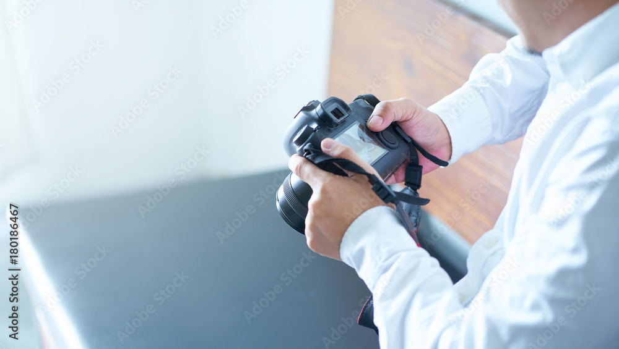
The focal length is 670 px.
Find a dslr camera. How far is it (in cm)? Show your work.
Location: (345, 133)
Edge pixels: (277, 194), (395, 123)
Size in pixels = √((395 - 277)² + (194 - 123)²) = 138 px
Real size ≈ 15.7 cm
Distance = focal length × real size / size in pixels = 670 × 15.7 / 138 = 76.2 cm
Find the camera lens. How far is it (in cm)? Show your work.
Location: (294, 202)
Edge pixels: (291, 172), (297, 231)
Size in pixels = √((297 - 291)² + (231 - 172)²) = 59 px
Real size ≈ 6.7 cm
Distance = focal length × real size / size in pixels = 670 × 6.7 / 59 = 76.1 cm
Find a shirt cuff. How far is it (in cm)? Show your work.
Location: (374, 243)
Edge pixels: (354, 269), (395, 212)
Size in pixels = √((395 - 354)² + (269 - 212)²) = 70 px
Real size ≈ 7.0 cm
Distance = focal length × real size / size in pixels = 670 × 7.0 / 70 = 67.0 cm
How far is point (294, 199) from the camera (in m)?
0.749
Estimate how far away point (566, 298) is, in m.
0.565
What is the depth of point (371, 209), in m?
0.674
